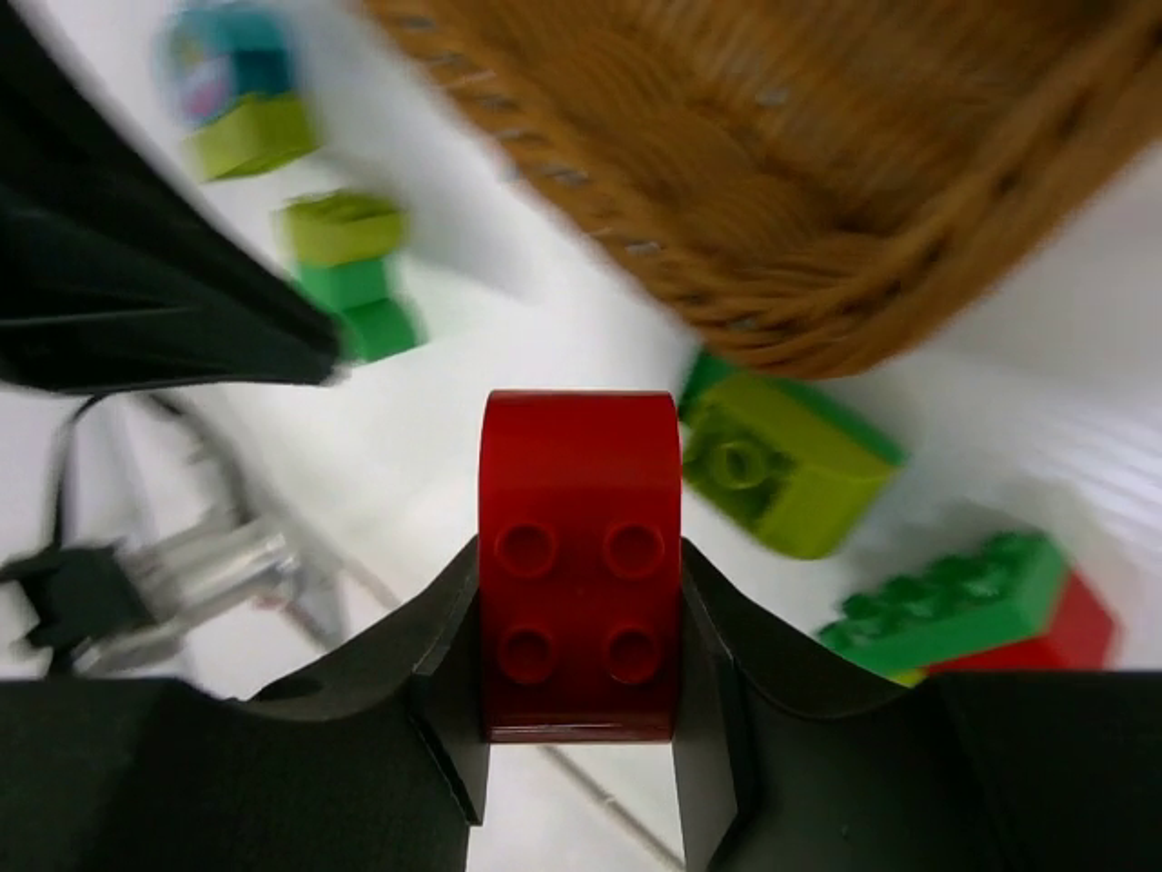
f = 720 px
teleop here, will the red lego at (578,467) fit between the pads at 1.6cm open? No.
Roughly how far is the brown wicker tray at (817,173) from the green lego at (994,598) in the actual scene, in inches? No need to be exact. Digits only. 4
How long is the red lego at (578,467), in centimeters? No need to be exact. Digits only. 6
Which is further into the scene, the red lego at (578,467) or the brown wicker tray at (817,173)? brown wicker tray
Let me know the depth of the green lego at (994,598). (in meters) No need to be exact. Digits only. 0.15
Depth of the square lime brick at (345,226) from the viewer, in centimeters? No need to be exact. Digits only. 27
